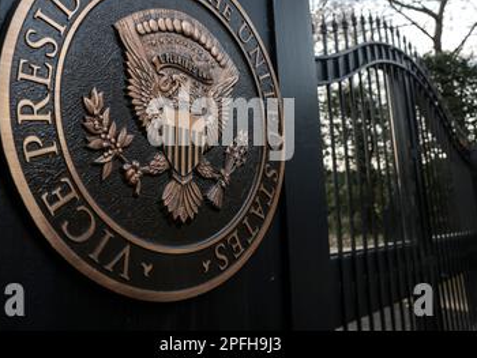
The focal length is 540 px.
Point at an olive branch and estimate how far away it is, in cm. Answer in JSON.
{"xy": [115, 143], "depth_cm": 85.5}
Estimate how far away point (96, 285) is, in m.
0.800
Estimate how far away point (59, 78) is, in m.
0.800
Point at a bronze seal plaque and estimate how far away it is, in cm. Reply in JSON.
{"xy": [139, 119], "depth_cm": 89.6}
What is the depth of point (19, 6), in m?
0.774
